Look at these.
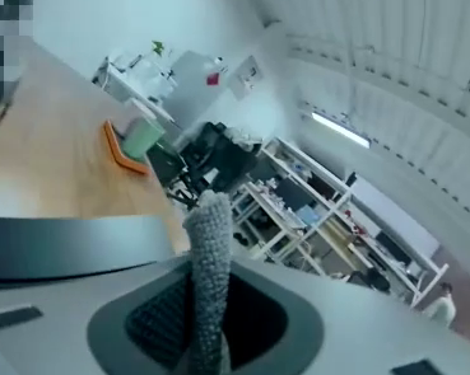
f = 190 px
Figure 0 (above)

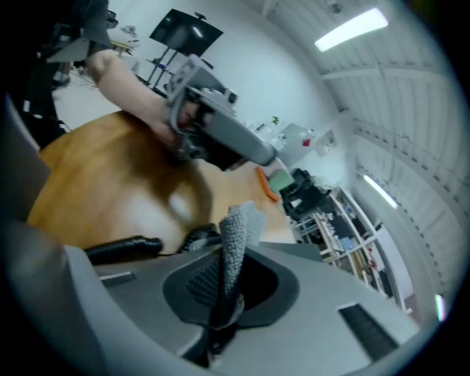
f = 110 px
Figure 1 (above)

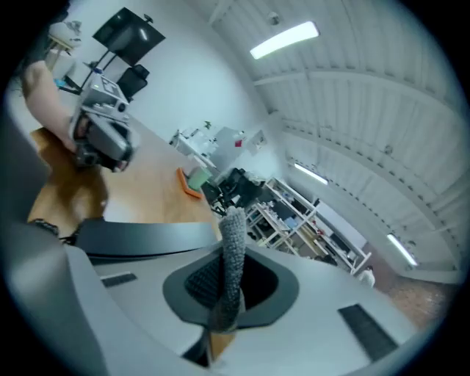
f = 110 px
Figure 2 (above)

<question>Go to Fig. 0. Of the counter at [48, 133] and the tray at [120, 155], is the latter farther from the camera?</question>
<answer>Yes.</answer>
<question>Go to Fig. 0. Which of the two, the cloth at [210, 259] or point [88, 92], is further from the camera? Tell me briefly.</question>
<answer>Point [88, 92] lies farther out.</answer>
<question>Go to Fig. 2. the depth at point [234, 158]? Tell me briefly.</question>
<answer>That's 265cm.</answer>
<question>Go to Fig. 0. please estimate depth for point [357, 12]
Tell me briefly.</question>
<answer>135cm from the camera.</answer>
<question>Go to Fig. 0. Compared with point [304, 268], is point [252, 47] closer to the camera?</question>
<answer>Yes.</answer>
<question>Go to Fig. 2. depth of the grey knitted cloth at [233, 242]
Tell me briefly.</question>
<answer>Approximately 8cm.</answer>
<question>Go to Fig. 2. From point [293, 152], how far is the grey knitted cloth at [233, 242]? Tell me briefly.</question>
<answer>It's about 405cm.</answer>
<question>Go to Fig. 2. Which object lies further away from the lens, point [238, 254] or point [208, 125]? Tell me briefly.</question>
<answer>My answer is point [208, 125].</answer>
